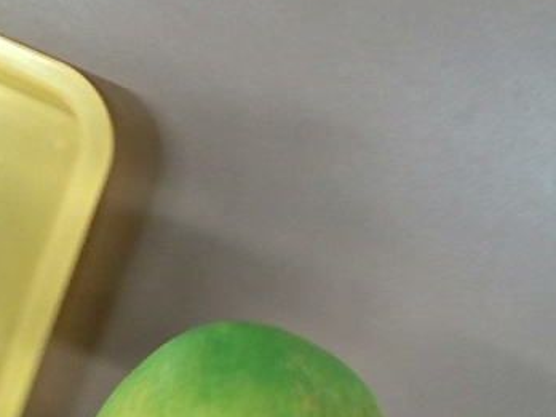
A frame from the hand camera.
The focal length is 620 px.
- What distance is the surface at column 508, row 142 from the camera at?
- 28.6 cm
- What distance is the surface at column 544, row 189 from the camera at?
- 28.6 cm
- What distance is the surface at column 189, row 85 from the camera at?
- 29.9 cm
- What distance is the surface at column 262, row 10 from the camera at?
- 29.0 cm
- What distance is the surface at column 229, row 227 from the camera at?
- 30.6 cm
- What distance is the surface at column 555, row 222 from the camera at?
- 28.8 cm
